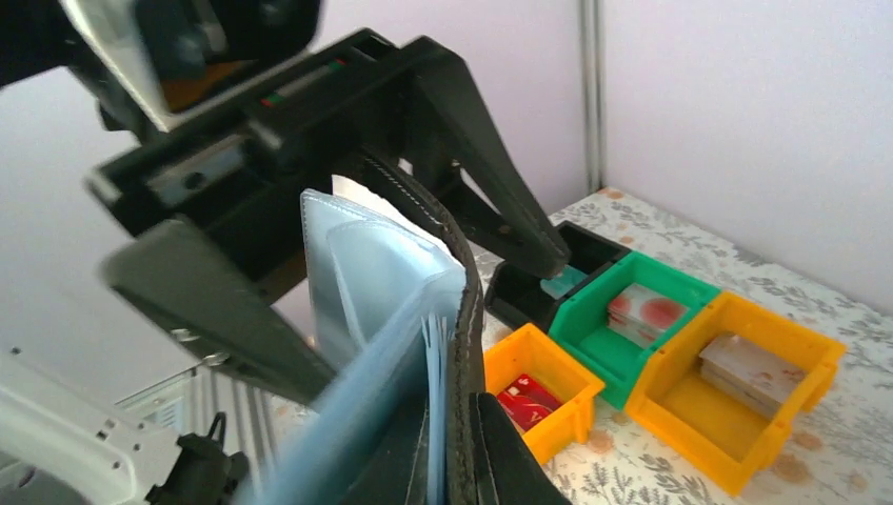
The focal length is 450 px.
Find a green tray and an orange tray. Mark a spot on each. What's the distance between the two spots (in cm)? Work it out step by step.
Green tray: pixel (609, 355), depth ≈ 57.5 cm
Orange tray: pixel (529, 355), depth ≈ 54.4 cm
Difference in the image plane ≈ 10.8 cm
Depth difference = 57.5 - 54.4 = 3.1 cm
Total distance = √(difference in the image plane² + depth difference²) = √(10.8² + 3.1²) = 11.2 cm
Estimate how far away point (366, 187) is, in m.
0.146
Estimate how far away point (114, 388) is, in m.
0.673
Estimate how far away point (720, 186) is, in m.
0.670
